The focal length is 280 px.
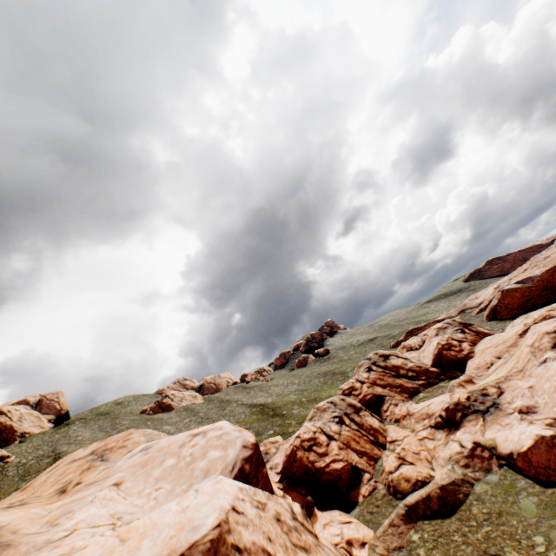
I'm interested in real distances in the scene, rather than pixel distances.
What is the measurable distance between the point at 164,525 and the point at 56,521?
7487 mm

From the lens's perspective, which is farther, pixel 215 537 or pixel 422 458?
pixel 422 458

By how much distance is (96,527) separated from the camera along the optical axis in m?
10.1

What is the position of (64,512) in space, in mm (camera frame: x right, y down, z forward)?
(-9158, 10091, 11938)

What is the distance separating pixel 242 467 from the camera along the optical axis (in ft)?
43.9

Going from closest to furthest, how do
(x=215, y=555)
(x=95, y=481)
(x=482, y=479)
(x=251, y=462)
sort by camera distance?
1. (x=215, y=555)
2. (x=251, y=462)
3. (x=95, y=481)
4. (x=482, y=479)

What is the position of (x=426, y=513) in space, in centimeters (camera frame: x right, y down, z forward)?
(1187, 1878, 2214)

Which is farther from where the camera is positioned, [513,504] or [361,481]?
[361,481]

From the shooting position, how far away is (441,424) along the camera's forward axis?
3084 centimetres

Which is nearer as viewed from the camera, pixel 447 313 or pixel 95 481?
pixel 95 481

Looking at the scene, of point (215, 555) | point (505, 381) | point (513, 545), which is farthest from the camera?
point (505, 381)

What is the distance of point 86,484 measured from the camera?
14992 mm

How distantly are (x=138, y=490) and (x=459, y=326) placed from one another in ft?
188

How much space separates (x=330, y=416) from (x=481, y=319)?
47.8 m

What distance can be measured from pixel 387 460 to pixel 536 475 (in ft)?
39.5

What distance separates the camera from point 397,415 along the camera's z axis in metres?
38.0

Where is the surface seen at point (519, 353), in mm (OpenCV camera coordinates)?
(28204, 8760, 32406)

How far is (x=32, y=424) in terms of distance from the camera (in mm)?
75188

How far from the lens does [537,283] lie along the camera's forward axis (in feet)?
173

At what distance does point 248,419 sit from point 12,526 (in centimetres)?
5318

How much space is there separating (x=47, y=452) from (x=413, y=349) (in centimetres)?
8531

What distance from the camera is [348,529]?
22953 mm

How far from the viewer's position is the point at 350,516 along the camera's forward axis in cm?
2514
